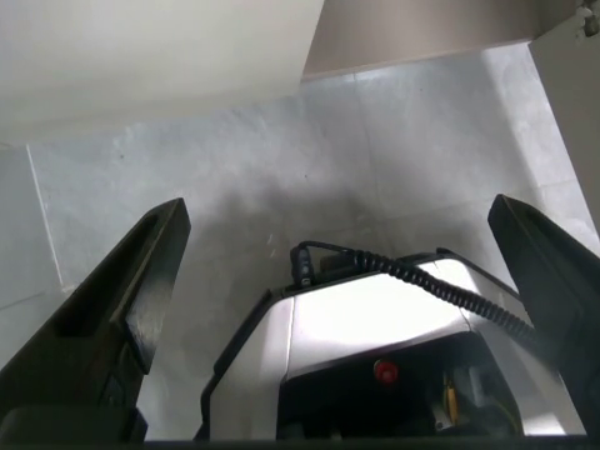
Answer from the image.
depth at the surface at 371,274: 47 cm
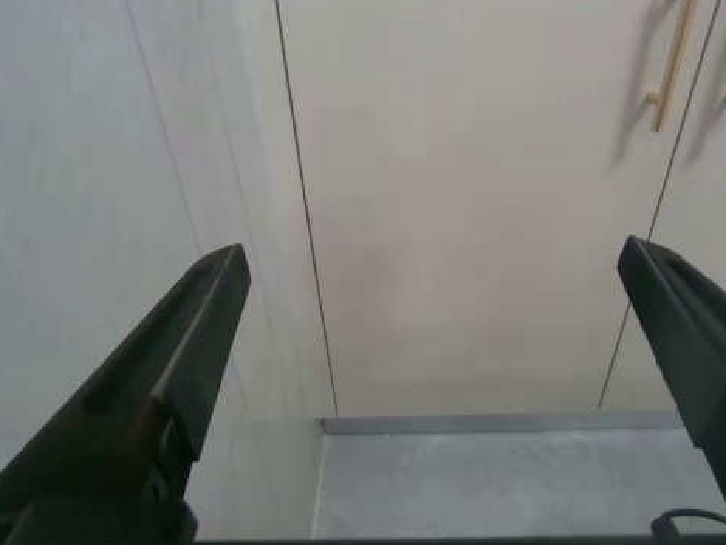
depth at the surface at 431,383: 78 cm
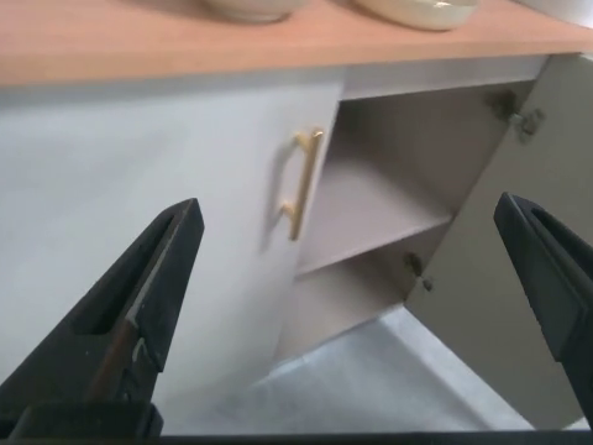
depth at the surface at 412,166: 87 cm
